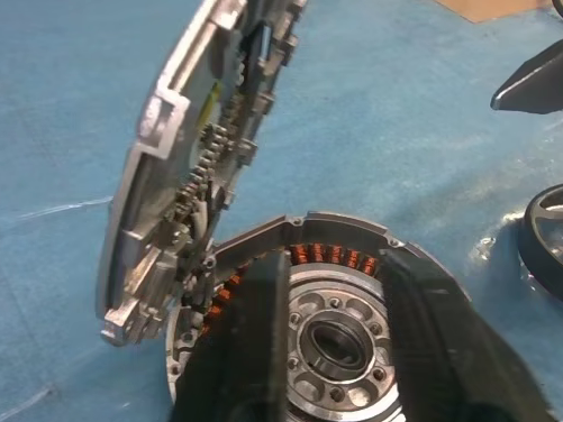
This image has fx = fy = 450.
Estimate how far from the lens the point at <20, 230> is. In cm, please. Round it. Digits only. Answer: 17
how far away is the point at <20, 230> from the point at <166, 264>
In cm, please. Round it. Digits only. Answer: 10
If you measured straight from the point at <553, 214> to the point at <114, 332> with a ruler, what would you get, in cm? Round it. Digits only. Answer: 20
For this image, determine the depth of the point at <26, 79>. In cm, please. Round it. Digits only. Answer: 23
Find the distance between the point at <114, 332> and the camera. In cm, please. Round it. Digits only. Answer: 8
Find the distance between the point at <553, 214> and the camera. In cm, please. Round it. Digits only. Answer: 20
